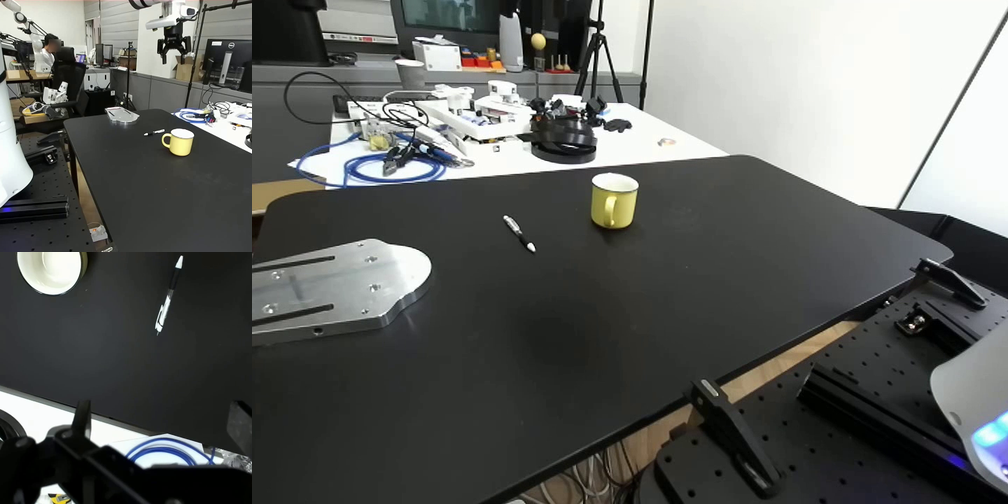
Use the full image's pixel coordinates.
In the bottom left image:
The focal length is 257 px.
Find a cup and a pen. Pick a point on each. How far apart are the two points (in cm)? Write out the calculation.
Cup: at (54, 271), depth ≈ 39.4 cm
Pen: at (164, 311), depth ≈ 47.0 cm
Offset in the image plane ≈ 18.8 cm
Depth offset = 47.0 − 39.4 = 7.6 cm
Straight-line distance = √(offset in the image plane² + depth offset²) = √(18.8² + 7.6²) = 20.3 cm
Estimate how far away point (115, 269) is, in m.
0.444
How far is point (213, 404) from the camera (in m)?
0.568
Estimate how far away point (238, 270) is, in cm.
43.6
